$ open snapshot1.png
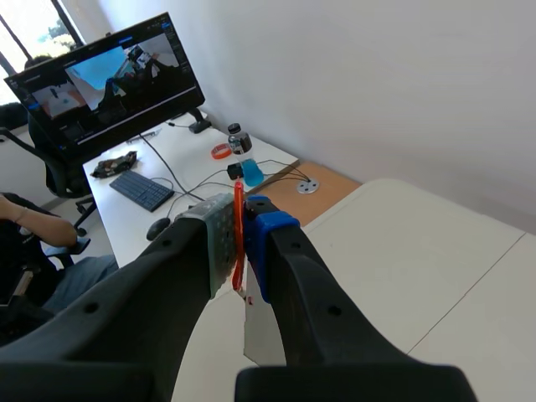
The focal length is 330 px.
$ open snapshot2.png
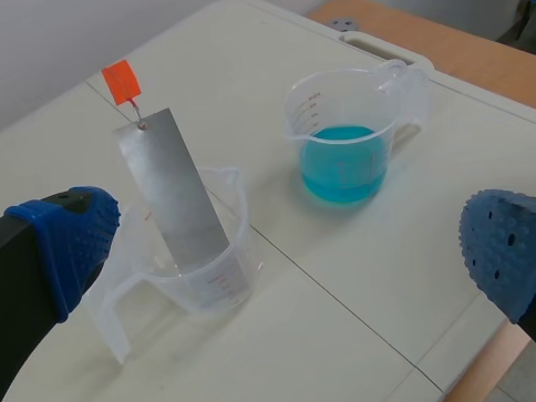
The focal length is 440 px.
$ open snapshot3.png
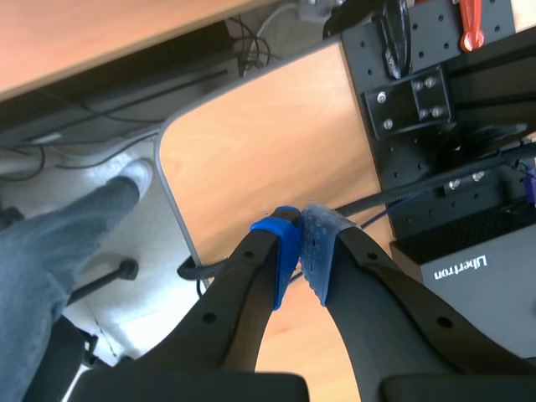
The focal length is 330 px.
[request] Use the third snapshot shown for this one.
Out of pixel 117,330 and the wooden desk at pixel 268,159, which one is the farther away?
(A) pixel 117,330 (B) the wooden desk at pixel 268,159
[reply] (A) pixel 117,330
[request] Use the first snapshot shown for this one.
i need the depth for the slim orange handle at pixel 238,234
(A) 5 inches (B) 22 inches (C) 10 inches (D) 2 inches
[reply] (A) 5 inches
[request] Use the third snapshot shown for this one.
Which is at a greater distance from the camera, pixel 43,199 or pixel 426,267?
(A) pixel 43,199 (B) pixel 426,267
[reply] (A) pixel 43,199
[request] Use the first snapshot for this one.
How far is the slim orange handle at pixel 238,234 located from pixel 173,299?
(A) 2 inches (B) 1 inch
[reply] (A) 2 inches
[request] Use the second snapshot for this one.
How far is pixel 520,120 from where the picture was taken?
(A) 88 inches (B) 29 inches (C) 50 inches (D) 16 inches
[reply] (D) 16 inches
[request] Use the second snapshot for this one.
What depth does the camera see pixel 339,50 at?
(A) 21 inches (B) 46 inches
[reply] (A) 21 inches
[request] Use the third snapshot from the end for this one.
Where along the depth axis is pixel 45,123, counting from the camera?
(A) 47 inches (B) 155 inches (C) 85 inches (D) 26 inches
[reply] (A) 47 inches
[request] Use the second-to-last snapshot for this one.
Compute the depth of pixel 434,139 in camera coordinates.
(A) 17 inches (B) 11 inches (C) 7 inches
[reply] (A) 17 inches
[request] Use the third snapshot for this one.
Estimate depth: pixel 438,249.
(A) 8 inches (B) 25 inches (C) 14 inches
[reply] (C) 14 inches
